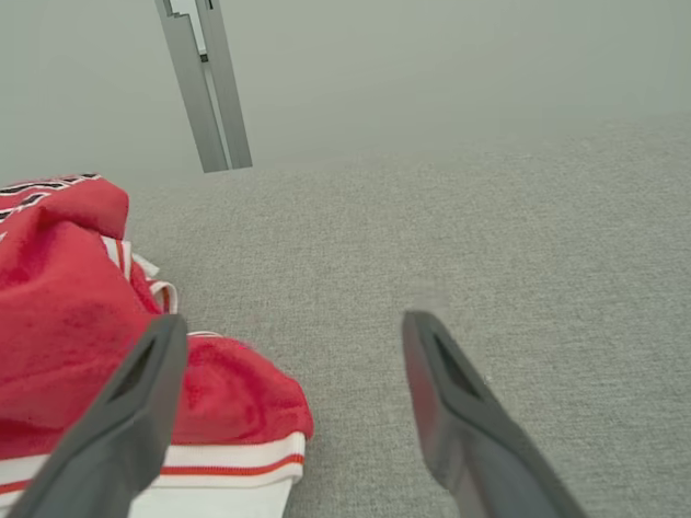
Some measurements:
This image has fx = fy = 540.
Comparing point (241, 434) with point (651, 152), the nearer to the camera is point (241, 434).
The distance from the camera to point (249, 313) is 28.1 centimetres.
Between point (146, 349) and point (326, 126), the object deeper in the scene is point (326, 126).
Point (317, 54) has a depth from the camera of 71.9 centimetres.
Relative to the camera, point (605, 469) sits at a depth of 19.9 centimetres.
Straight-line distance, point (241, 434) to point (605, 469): 13.1 centimetres.
